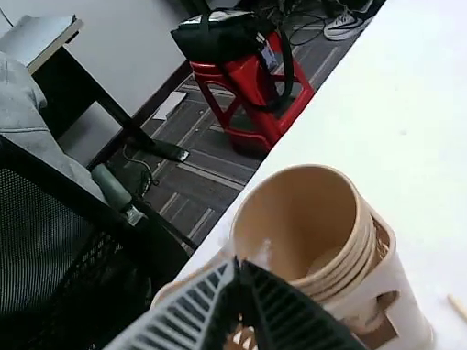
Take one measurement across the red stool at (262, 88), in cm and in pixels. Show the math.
Physical size ≈ 39.5 cm
Endpoints: (214, 115), (300, 67)
Apparent size = √((300 - 214)² + (115 - 67)²) = 98 px
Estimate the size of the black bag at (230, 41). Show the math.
Physical size ≈ 42.1 cm
Endpoints: (197, 16), (292, 87)
Apparent size = √((292 - 197)² + (87 - 16)²) = 119 px
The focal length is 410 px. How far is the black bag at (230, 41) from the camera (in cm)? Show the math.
Distance from the camera = focal length × physical size / apparent size = 410 × 42.1 / 119 = 145.1 cm
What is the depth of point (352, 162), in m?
0.470
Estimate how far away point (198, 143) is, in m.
1.931
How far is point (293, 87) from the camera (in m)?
1.692
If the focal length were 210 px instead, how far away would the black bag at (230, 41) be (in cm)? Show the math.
Distance from the camera = focal length × physical size / apparent size = 210 × 42.1 / 119 = 74.3 cm
